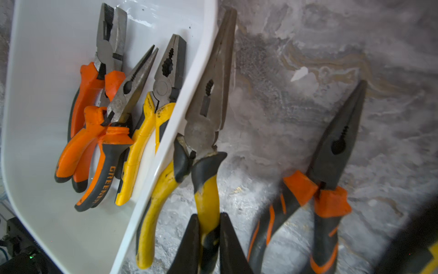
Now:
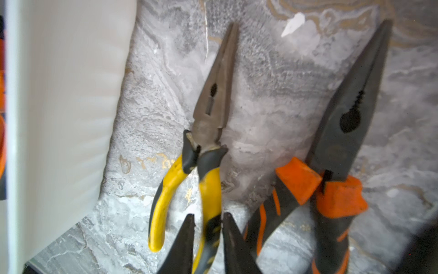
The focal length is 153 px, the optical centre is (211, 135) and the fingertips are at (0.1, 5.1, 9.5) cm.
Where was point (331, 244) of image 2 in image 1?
[324, 239]
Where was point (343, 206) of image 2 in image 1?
[333, 208]
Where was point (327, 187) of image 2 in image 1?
[322, 194]
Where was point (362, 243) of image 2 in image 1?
[350, 242]
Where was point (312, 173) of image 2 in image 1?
[310, 182]
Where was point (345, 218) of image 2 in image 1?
[334, 218]
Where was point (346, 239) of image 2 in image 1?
[335, 236]
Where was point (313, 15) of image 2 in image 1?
[314, 69]
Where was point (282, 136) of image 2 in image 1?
[288, 154]
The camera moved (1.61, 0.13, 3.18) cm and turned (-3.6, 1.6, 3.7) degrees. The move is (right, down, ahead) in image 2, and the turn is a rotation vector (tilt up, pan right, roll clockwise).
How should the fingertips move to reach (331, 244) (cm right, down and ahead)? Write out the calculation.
Same point in image 1: (324, 239)
Lens distortion: small
With the camera's turn undone = (324, 239) rotated by (3.6, -1.6, -3.7) degrees = (319, 217)
Parallax in y = 217 - 244 = -27 px
Pixels from centre = 217 - 135 = 82 px
Depth = (focal length * move down - pixels from centre * move ahead) / parallax = (153 * 0.13 - 82 * 3.18) / (-27) = (19.89 - 260.76) / (-27) = -240.87 / (-27) = 8.9 cm
Right of the camera ≈ 7.1 cm
Down from the camera ≈ 5.9 cm
Offset = (right, down, depth) - fingertips = (7.1, 5.9, 8.9) - (0.1, 5.1, 9.5) = (7.0, 0.8, -0.6) cm
Between the fingers? no
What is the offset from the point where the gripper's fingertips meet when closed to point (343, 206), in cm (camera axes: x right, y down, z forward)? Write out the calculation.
Same point in image 1: (333, 208)
Lens distortion: small, but non-square pixels can throw off triangulation
Depth ≈ 7.5 cm
Right of the camera ≈ 6.6 cm
Down from the camera ≈ 3.3 cm
Offset = (right, down, depth) - fingertips = (6.6, 3.3, 7.5) - (0.1, 5.1, 9.5) = (6.5, -1.8, -2.0) cm
Between the fingers? no
